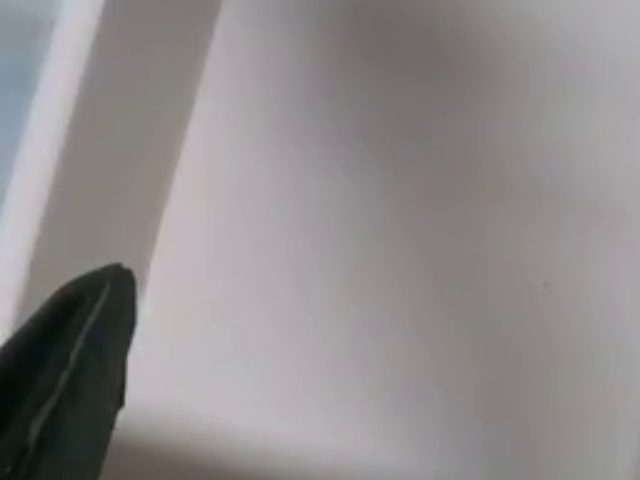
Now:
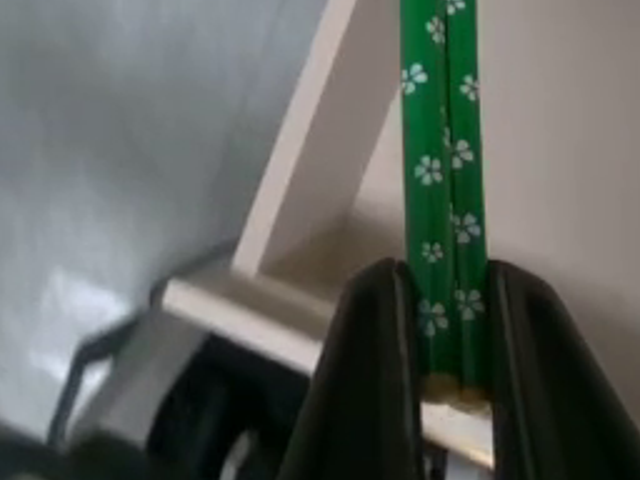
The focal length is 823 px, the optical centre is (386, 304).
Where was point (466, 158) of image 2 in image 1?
moved
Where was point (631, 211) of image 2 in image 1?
[482, 387]
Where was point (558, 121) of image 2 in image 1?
[373, 283]
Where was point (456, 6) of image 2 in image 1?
moved
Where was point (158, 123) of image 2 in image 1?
out of view
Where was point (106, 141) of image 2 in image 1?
out of view
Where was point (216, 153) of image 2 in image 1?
out of view
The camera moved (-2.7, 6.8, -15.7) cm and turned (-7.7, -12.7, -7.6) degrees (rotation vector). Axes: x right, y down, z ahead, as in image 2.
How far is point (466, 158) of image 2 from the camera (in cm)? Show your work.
Same point in image 1: it moved, so can't triangulate
Estimated depth ≈ 13.7 cm
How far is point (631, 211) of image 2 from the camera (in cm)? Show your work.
Same point in image 1: (482, 387)
Lens distortion: small
Corrected for the turn = (482, 387) rotated by (7.7, 12.7, 7.6) degrees = (668, 302)
Parallax in y = 302 − 211 = 91 px
Pixels from centre = 302 − 304 = -2 px
Depth = (focal length × move down − pixels from centre × move ahead) / parallax = (823 × 6.8 − (-2) × (-15.7)) / 91 = (5596.4 − 31.4) / 91 = 5565 / 91 = 61.2 cm
